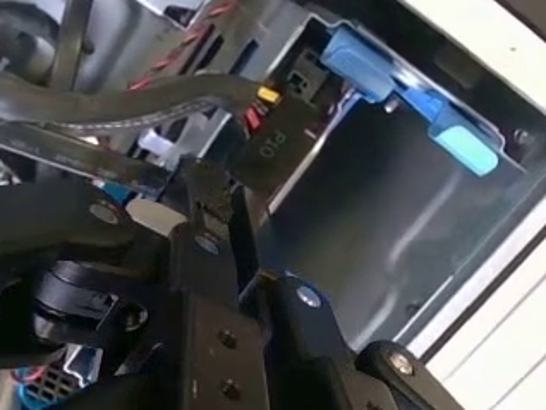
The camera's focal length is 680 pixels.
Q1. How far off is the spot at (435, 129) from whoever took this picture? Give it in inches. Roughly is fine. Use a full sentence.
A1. Along the camera's viewing axis, the spot at (435, 129) is 6 in out.

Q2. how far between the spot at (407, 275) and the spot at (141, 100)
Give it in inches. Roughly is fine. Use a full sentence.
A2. The straight-line distance between the spot at (407, 275) and the spot at (141, 100) is 4 in.

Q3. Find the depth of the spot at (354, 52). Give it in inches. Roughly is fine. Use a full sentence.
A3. The image puts the spot at (354, 52) at a depth of 6 in.

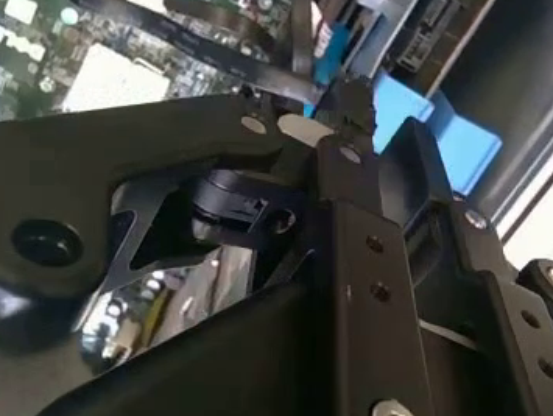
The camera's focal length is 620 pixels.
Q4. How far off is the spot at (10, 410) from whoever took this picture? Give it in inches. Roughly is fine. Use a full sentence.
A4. Along the camera's viewing axis, the spot at (10, 410) is 3 in out.

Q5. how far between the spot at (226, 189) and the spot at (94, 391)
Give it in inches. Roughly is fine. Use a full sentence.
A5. The straight-line distance between the spot at (226, 189) and the spot at (94, 391) is 2 in.

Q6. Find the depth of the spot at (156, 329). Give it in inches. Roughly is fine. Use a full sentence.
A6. The image puts the spot at (156, 329) at a depth of 16 in.

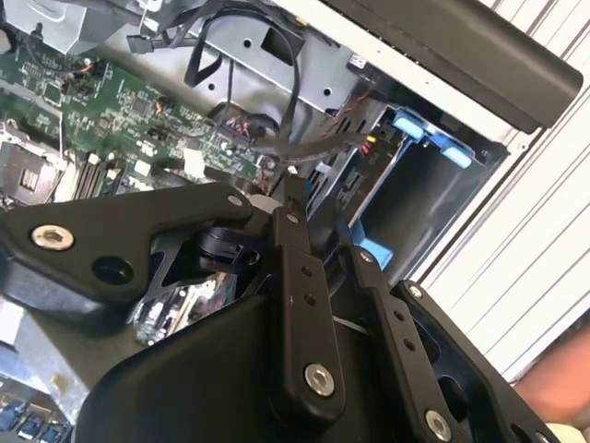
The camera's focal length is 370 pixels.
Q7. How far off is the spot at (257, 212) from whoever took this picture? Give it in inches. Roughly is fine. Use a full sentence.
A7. Along the camera's viewing axis, the spot at (257, 212) is 5 in out.

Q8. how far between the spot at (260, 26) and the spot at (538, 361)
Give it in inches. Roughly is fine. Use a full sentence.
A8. The straight-line distance between the spot at (260, 26) and the spot at (538, 361) is 23 in.

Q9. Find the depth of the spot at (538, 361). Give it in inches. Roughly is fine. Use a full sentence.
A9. The image puts the spot at (538, 361) at a depth of 21 in.

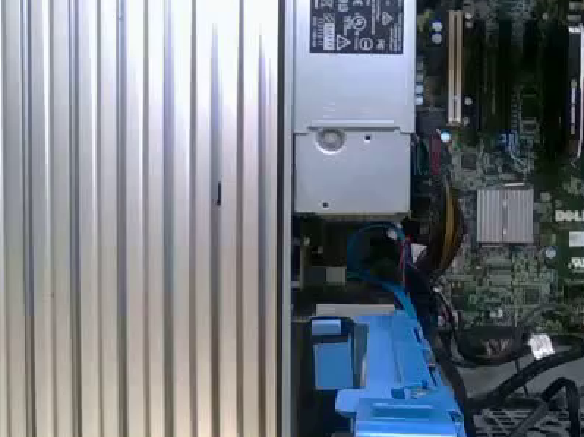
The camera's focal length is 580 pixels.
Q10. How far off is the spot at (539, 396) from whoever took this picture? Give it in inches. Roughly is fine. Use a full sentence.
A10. Along the camera's viewing axis, the spot at (539, 396) is 17 in out.

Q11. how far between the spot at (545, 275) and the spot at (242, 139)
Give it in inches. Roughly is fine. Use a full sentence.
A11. The straight-line distance between the spot at (545, 275) and the spot at (242, 139) is 11 in.

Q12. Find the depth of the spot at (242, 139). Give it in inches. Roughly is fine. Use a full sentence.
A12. The image puts the spot at (242, 139) at a depth of 20 in.

